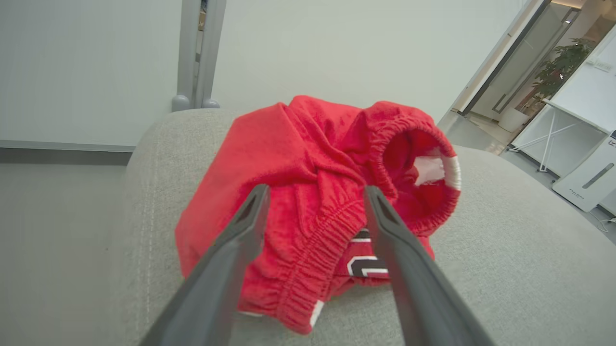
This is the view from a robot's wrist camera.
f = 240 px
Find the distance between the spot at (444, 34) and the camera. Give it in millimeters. 736
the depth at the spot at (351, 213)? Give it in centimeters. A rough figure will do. 13
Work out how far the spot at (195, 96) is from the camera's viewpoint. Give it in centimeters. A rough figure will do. 58
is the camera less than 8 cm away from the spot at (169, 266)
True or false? false
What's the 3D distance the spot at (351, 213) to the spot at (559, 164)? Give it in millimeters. 3387
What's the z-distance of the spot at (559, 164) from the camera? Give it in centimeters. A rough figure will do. 232
